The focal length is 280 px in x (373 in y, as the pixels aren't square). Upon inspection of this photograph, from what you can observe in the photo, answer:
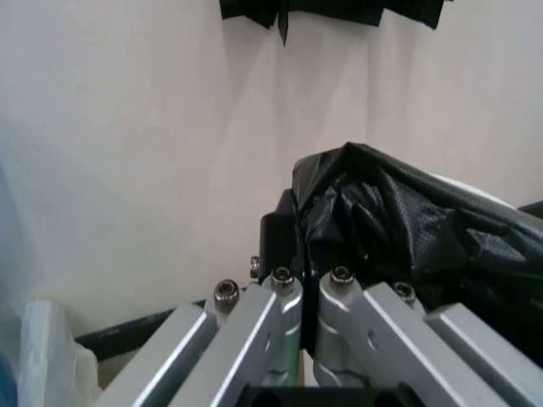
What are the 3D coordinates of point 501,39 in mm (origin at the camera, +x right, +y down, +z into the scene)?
(370, -198, 436)

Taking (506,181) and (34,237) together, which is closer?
(34,237)

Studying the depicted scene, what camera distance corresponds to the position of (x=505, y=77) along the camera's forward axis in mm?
469

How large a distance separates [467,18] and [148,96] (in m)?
0.463

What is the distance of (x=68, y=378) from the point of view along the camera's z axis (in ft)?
1.162

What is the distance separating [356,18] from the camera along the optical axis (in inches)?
14.07

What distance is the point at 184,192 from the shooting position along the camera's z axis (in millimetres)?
413

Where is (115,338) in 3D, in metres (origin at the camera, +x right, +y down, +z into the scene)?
(-0.275, 0.179, 0.488)

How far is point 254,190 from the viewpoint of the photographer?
442mm

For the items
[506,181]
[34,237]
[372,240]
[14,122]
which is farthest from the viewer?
[506,181]

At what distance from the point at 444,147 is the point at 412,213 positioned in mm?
493

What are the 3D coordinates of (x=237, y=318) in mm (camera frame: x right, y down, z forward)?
(-9, 22, 73)

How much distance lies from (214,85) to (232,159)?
86 mm

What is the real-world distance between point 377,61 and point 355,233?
363 millimetres

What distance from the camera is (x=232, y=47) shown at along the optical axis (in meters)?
0.345

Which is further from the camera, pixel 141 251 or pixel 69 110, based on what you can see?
pixel 141 251

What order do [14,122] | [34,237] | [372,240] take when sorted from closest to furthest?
[372,240]
[14,122]
[34,237]

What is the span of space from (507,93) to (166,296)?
2.178ft

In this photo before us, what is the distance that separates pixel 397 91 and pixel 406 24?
74 mm

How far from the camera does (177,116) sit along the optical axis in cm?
36.4

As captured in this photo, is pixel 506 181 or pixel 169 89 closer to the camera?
pixel 169 89

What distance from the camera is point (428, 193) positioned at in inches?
3.94

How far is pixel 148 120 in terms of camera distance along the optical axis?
356 mm
